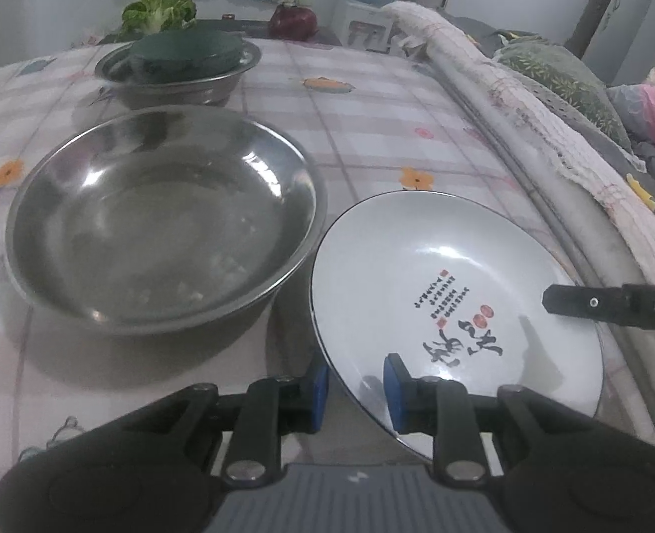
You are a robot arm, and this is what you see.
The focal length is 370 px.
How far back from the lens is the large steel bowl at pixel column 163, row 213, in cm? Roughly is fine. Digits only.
22
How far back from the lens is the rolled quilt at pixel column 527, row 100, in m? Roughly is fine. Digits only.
0.41
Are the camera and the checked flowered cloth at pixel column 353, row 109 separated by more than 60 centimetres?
No
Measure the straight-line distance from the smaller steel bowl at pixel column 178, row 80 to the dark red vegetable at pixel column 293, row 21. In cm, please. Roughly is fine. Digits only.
45
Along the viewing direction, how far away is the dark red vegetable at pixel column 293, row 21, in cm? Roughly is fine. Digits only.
60
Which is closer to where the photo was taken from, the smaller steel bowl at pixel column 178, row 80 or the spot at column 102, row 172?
spot at column 102, row 172
